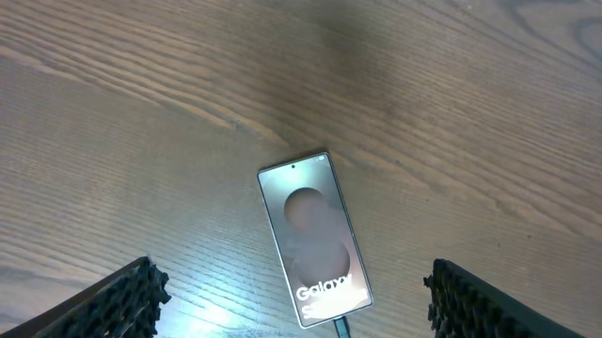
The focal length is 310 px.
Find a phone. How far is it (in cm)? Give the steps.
Pixel: (314, 238)
Edges: (290, 162), (338, 316)
Size in the image = √((338 - 290)² + (316 - 162)²) = 161 px
True size ≈ 16.2 cm
Distance = focal length × true size / size in the image = 310 × 16.2 / 161 = 31.2 cm
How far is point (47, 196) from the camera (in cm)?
29.7
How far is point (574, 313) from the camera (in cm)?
33.8
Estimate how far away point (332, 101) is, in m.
0.34
